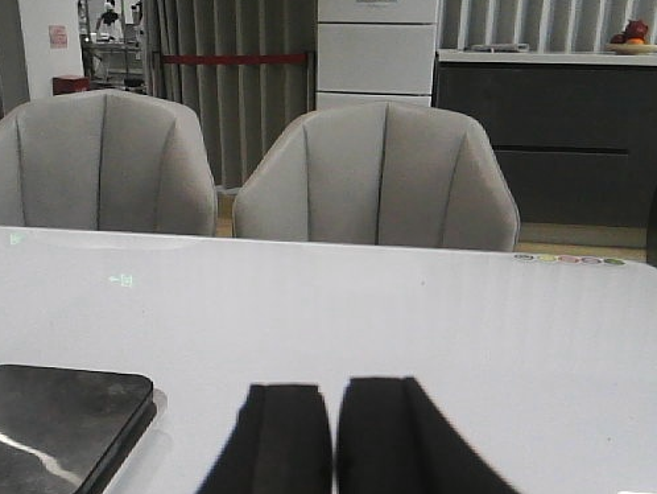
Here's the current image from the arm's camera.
Find the real distance, not the image one, between the scale @ (17, 445) and the spot at pixel (8, 145).
Answer: 36.2 inches
Report the depth value at the scale @ (17, 445).
Answer: 15.4 inches
depth from camera for the spot at pixel (58, 105)
Answer: 47.4 inches
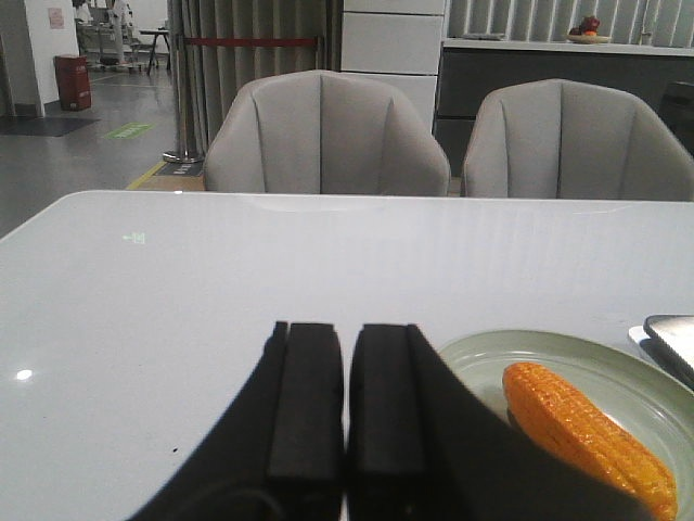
Find the real distance, not the image one, between the spot at pixel (107, 446) and the spot at pixel (351, 294).
Answer: 10.7 inches
Report the depth value at the spot at pixel (346, 136).
Answer: 44.3 inches
depth from camera for the spot at pixel (278, 116)
Answer: 42.8 inches
